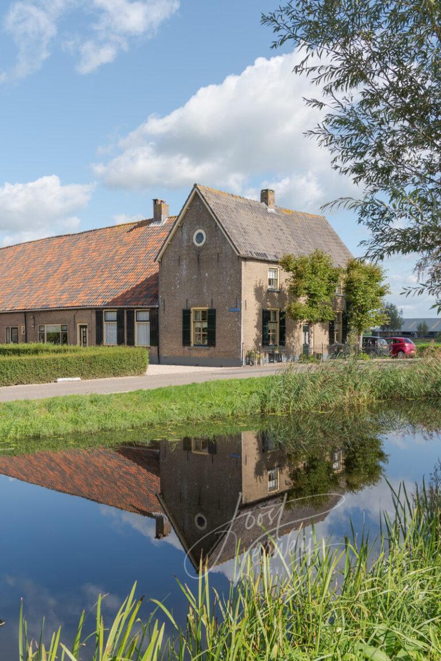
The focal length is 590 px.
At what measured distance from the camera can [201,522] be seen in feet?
22.4

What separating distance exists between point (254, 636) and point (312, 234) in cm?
2877

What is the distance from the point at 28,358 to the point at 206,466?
1029 centimetres

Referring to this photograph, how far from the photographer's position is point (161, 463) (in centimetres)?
952

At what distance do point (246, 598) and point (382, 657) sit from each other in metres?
0.92

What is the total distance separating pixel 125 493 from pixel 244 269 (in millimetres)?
17641

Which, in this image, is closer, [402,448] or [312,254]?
[402,448]

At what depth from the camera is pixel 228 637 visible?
388 centimetres

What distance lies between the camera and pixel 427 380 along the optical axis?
16922 mm

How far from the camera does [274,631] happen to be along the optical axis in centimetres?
317

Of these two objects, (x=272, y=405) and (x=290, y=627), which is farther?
(x=272, y=405)

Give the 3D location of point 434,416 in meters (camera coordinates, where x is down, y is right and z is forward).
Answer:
(2.09, 5.19, 14.32)

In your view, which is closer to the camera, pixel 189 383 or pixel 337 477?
pixel 337 477

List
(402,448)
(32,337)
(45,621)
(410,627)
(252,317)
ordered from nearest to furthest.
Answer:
(410,627), (45,621), (402,448), (252,317), (32,337)

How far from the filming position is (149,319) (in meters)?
27.4

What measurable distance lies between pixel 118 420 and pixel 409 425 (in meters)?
6.46

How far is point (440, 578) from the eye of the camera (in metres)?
4.00

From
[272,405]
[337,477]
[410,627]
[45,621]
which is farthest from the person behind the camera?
[272,405]

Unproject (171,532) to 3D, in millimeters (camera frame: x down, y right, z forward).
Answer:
(2234, -544, 6547)

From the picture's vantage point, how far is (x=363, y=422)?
43.5 feet

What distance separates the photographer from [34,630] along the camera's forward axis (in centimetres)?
452

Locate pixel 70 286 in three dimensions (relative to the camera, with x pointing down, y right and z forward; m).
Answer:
(-2.23, -7.63, 30.14)

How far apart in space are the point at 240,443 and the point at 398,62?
7304 millimetres
